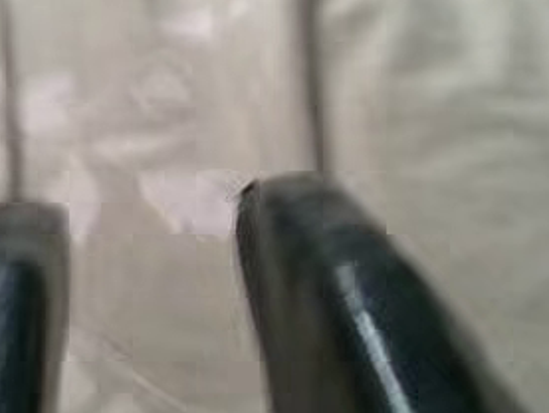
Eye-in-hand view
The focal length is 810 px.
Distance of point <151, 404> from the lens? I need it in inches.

9 in.

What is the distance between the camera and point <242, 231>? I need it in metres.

0.11 m.

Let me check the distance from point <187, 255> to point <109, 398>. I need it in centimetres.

6 cm.

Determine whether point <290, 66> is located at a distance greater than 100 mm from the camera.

Yes.

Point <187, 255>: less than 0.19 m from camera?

No.

